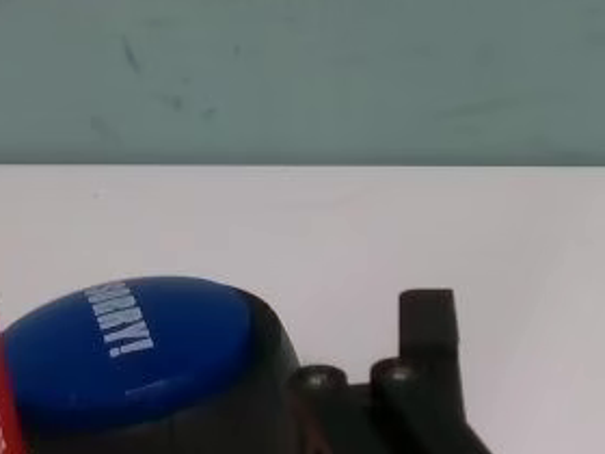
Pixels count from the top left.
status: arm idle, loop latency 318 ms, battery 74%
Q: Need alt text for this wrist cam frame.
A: Blue domed button with white lettering on a white surface, next to dark gripper parts.
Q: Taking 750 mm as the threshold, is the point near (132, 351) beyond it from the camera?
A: No.
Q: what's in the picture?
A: A blue domed push button on a black base sits at the lower left with a bit of something red at the edge, and dark gripper parts are at the bottom, against a white surface with a grey-green band behind it.
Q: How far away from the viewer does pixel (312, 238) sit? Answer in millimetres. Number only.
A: 464
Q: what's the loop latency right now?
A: Loop latency is 318 ms.
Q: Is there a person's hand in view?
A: No, there's no hand in view.
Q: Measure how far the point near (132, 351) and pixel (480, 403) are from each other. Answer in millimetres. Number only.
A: 95
